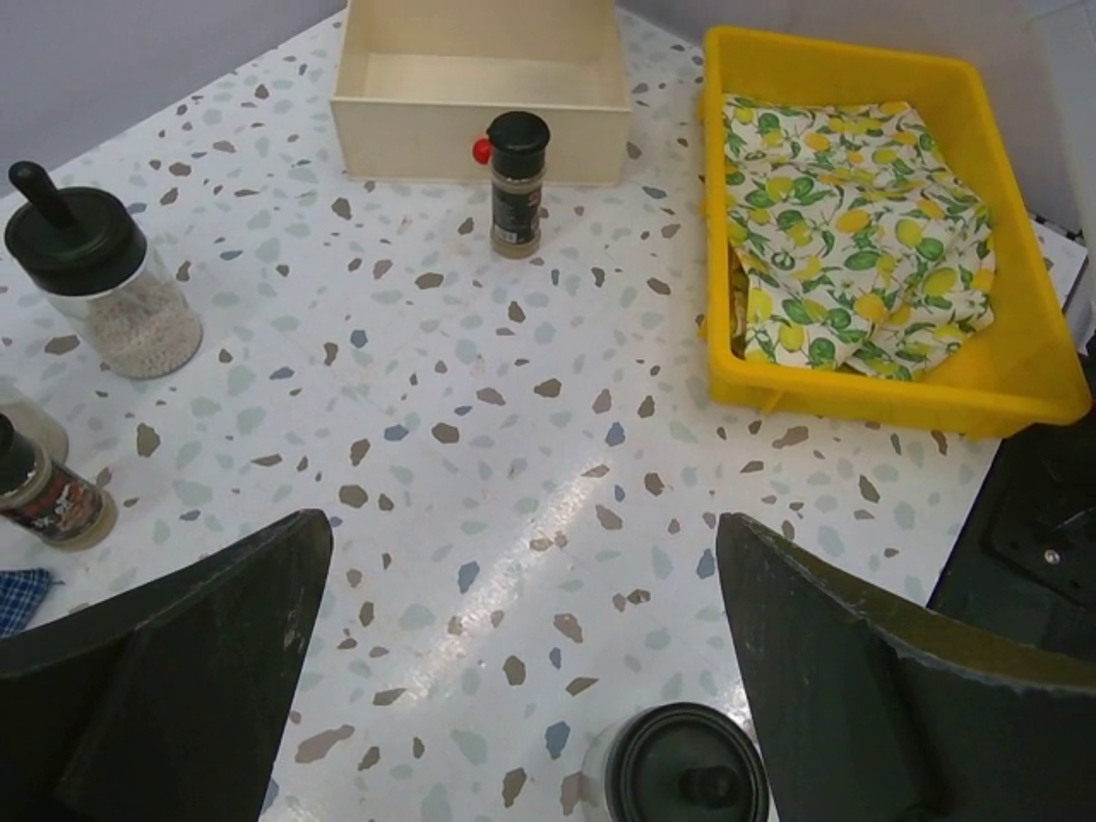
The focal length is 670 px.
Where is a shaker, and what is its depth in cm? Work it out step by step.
Location: (74, 238)
Edges: (52, 302), (141, 229)
Apparent size = √((141 − 52)² + (302 − 229)²) = 115 px
Physical size ≈ 6.2 cm
Distance from the camera = focal length × physical size ÷ apparent size = 670 × 6.2 ÷ 115 = 36.1 cm
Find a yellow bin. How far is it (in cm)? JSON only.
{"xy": [1014, 377], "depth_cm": 47.7}
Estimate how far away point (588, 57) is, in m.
0.633
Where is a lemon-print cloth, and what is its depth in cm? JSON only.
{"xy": [862, 244], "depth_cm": 48.5}
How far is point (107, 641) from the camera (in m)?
0.076
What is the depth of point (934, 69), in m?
0.590
